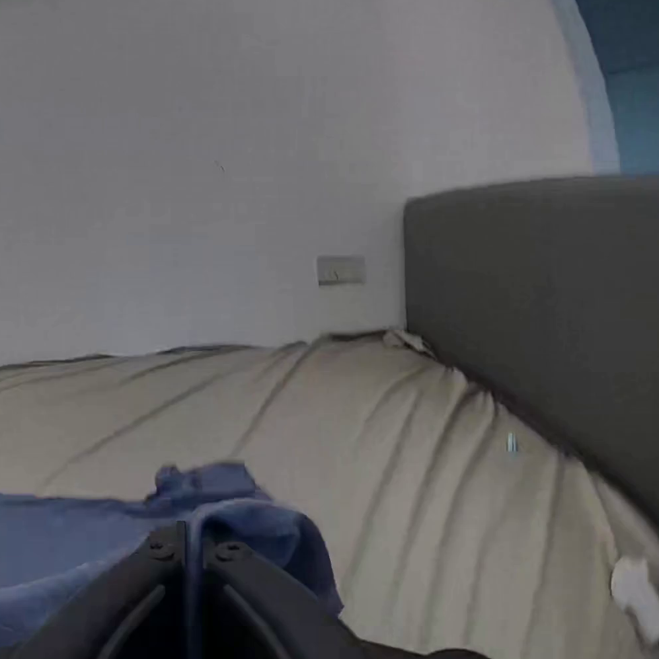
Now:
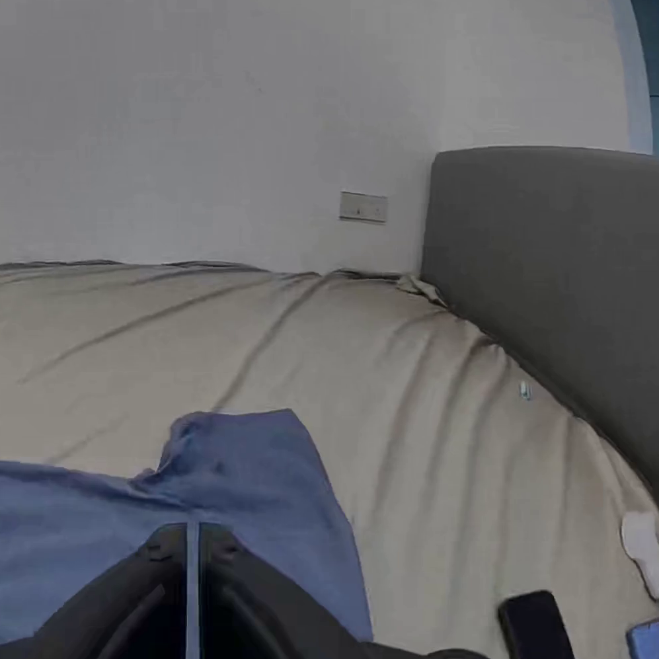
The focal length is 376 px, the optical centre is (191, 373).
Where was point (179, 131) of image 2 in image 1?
[154, 222]
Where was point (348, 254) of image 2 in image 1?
[331, 318]
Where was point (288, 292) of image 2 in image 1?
[279, 366]
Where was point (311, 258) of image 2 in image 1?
[297, 328]
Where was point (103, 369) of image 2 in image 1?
[97, 483]
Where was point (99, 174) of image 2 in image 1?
[84, 272]
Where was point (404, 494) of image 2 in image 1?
[372, 589]
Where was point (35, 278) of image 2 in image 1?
[35, 380]
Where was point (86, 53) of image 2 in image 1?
[57, 153]
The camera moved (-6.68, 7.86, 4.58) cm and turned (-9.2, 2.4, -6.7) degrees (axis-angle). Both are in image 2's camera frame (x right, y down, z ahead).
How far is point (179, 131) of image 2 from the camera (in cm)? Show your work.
In image 1: (154, 222)
Lens distortion: too large to triangulate
Depth ≈ 111.6 cm
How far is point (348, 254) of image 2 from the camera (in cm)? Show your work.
In image 1: (331, 318)
Lens distortion: too large to triangulate
Depth ≈ 125.0 cm
